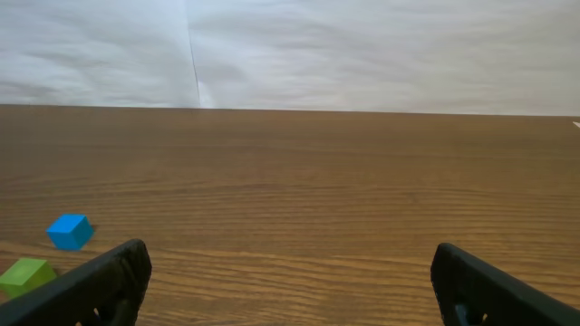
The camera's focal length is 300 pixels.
> Tell me if the small blue cube at (69, 231) is wider than 2cm. Return a boolean.
True
> Of the green cube at (31, 273) and the small blue cube at (69, 231), which sits deeper in the scene?
The small blue cube.
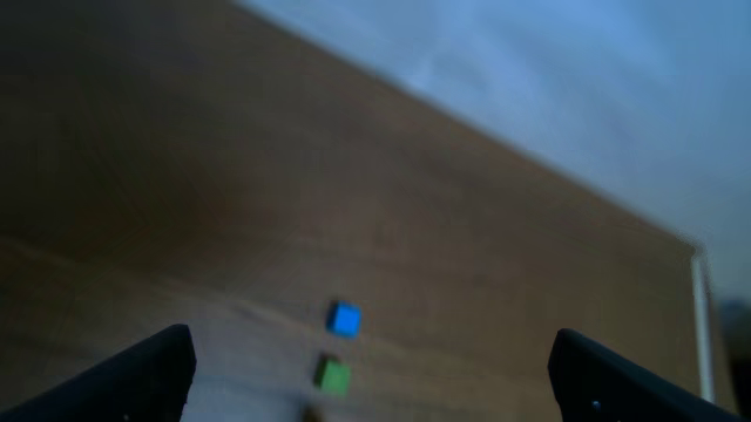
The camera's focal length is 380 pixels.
> Tell me if the blue cube at (345, 314) is wider than 7cm. Return a boolean.
False
